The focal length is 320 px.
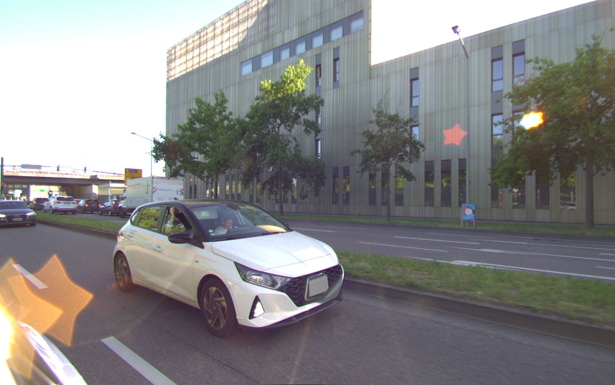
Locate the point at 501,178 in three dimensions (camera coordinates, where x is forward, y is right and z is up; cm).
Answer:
(1656, 1030, 65)

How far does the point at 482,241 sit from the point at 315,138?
1940cm

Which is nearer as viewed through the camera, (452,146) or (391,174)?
(391,174)

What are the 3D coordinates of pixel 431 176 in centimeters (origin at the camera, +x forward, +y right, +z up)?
(2618, 1057, 114)

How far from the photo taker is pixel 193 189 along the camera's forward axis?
49.8m

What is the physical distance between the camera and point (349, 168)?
102ft

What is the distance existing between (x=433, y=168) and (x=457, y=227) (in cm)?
985

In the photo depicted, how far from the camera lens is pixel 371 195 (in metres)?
29.6

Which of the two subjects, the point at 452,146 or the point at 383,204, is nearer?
the point at 452,146

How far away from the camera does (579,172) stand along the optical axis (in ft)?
65.9

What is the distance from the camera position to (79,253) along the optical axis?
8.63 metres

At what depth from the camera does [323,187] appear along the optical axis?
29487mm

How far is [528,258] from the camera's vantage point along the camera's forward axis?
770 cm

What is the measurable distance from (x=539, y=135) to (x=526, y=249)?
914 centimetres

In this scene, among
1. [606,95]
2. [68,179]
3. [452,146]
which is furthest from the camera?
[68,179]

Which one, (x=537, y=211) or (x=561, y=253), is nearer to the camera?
(x=561, y=253)

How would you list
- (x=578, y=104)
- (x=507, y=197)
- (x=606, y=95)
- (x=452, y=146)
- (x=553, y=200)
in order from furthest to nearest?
(x=452, y=146)
(x=507, y=197)
(x=553, y=200)
(x=606, y=95)
(x=578, y=104)

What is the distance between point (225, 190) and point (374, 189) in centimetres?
2289

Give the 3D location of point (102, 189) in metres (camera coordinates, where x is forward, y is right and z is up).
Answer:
(76.42, -48.00, 0.43)

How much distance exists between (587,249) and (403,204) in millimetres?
17669

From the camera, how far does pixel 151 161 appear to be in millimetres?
44323

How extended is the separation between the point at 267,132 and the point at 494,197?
17713 mm

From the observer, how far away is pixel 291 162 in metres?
26.5
